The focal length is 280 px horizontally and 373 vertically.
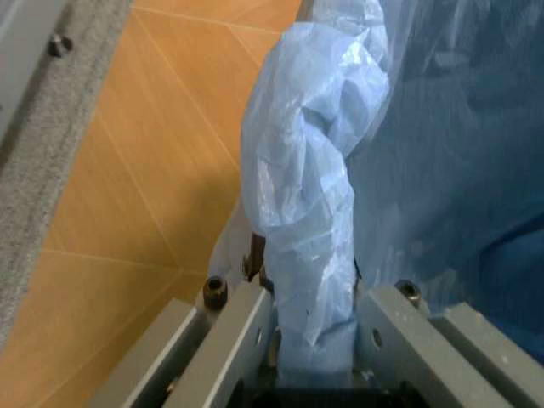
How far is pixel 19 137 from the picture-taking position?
17.00 inches

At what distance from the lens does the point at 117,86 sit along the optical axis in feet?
1.616

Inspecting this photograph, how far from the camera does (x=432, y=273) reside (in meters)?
0.228

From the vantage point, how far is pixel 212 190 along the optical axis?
44.9cm

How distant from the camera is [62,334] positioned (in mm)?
352

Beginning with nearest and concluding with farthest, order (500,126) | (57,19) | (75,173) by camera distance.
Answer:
(500,126)
(75,173)
(57,19)

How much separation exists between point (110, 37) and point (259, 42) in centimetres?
29.0

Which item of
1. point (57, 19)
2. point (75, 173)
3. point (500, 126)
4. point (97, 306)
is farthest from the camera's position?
point (57, 19)

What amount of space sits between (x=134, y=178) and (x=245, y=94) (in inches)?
8.88

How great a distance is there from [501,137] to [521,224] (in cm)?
4.8

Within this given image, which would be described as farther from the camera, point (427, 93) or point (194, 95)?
point (194, 95)

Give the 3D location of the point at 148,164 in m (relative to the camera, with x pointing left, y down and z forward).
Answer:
(0.197, -0.048, 0.448)

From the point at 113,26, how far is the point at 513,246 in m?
0.658

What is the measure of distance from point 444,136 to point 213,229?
0.320 metres

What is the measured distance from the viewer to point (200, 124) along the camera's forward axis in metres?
0.488

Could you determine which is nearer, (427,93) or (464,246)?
(427,93)

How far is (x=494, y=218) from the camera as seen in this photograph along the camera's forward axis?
0.194 metres

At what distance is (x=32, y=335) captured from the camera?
13.71 inches

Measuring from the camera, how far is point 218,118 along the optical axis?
0.498m

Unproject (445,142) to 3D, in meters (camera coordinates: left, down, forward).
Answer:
(-0.124, -0.033, 0.193)

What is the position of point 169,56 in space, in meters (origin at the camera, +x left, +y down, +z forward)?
(0.192, -0.213, 0.528)

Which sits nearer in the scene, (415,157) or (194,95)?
(415,157)

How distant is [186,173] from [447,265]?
371mm
